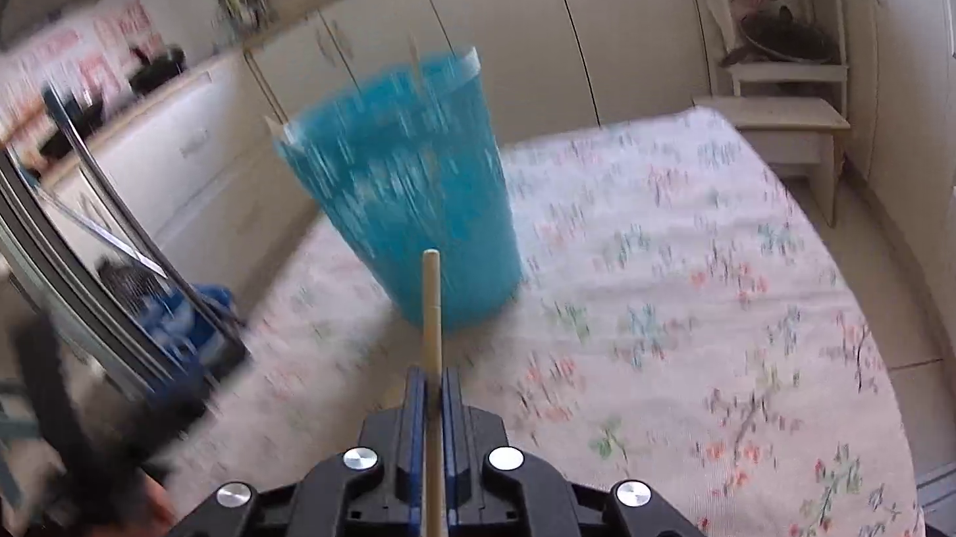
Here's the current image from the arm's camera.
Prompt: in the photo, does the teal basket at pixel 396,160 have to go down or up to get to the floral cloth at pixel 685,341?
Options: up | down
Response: down

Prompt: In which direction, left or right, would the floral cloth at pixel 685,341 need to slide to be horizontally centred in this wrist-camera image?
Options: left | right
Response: left

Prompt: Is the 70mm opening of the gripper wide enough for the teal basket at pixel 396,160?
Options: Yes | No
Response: No

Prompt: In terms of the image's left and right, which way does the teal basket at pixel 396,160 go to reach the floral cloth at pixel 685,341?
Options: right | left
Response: right

